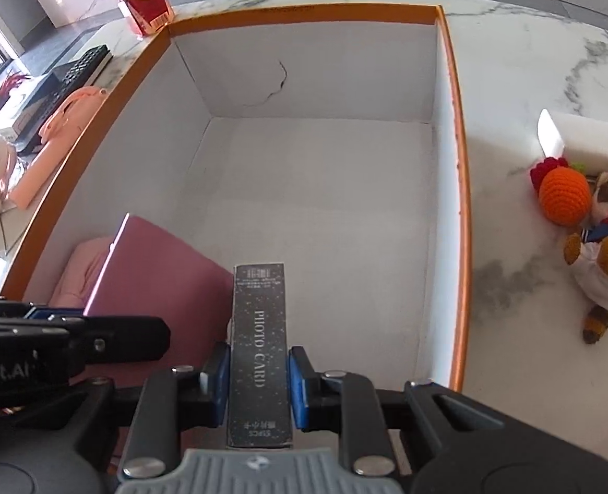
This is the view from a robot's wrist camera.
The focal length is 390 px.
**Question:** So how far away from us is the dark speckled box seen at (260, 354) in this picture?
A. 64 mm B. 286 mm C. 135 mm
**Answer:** C. 135 mm

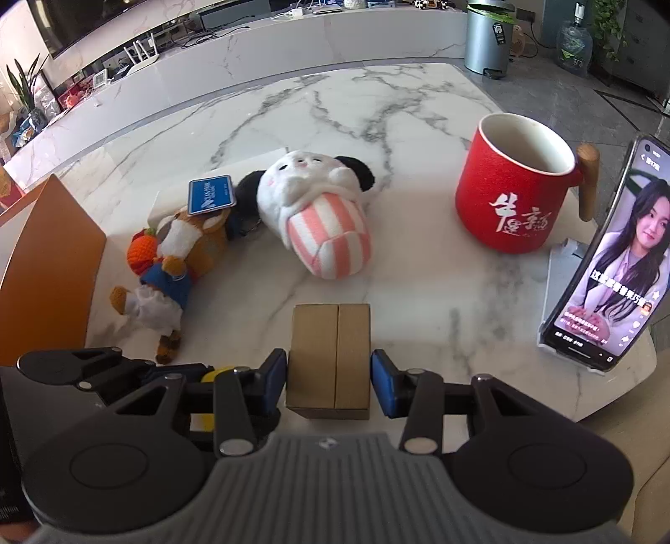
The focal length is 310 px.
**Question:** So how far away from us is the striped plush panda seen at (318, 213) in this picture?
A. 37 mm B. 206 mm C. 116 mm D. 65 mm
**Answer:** B. 206 mm

